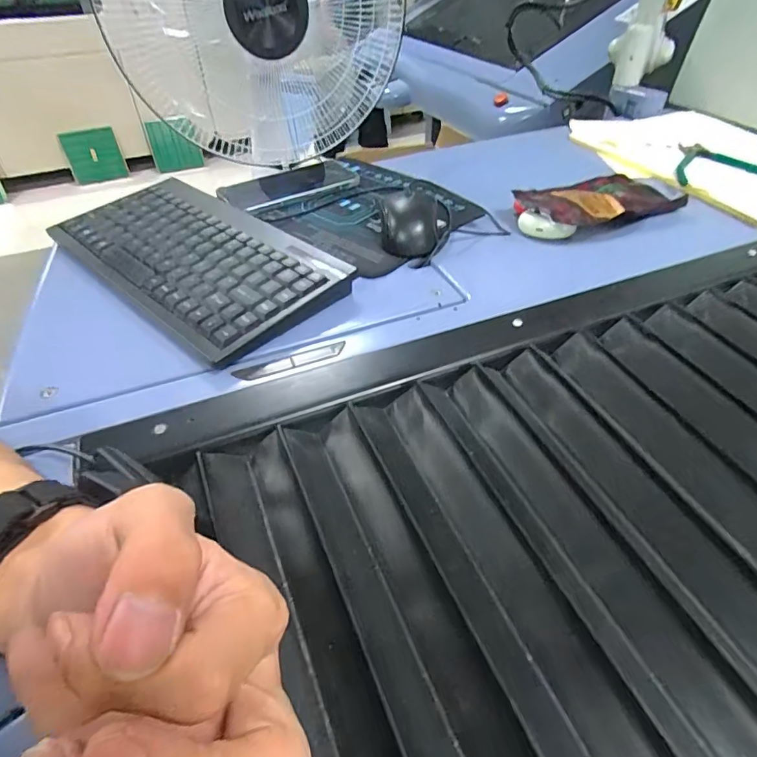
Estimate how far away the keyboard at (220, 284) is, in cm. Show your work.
Endpoints: (47, 229), (354, 277)
Actual span ≈ 28.2 cm
Apparent span = √((354 - 47)² + (277 - 229)²) = 311 px
Focal length ≈ 470 px
Distance from the camera = focal length × actual span / apparent span = 470 × 28.2 / 311 = 42.6 cm
